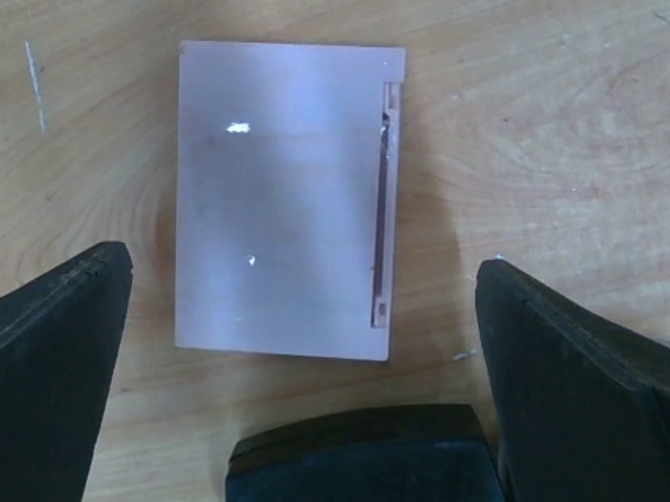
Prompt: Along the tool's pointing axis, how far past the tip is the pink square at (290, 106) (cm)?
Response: Roughly 3.1 centimeters

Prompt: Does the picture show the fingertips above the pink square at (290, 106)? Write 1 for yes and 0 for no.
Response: 0

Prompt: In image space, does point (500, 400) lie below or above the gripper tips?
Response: Below

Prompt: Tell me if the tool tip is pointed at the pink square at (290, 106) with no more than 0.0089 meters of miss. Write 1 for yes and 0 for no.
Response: 0

